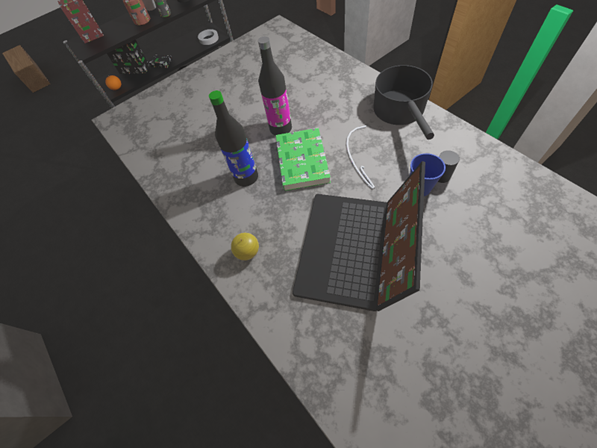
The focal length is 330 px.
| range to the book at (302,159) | 99.0 cm |
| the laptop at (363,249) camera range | 84.1 cm |
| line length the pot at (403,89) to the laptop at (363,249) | 62.4 cm |
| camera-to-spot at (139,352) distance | 172.1 cm |
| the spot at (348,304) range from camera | 77.5 cm |
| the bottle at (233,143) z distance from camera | 84.1 cm |
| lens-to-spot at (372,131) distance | 105.6 cm |
